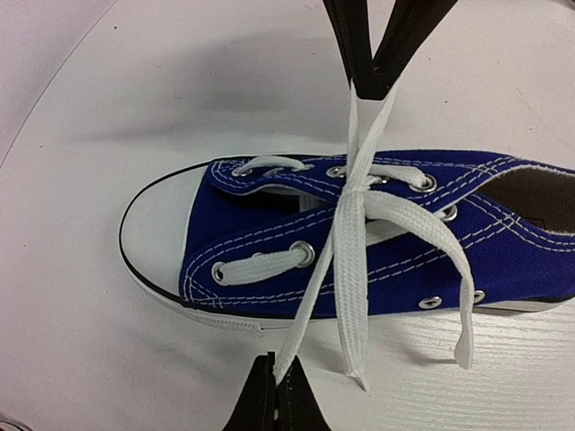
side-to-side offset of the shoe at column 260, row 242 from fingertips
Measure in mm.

7 mm to the left.

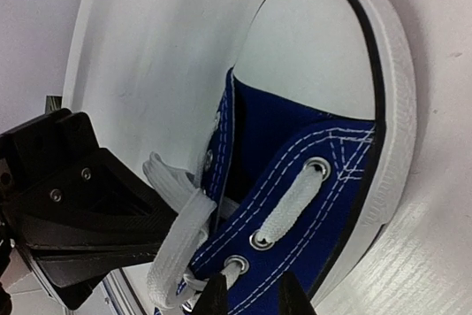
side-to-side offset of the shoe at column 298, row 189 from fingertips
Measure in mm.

13 mm to the right.

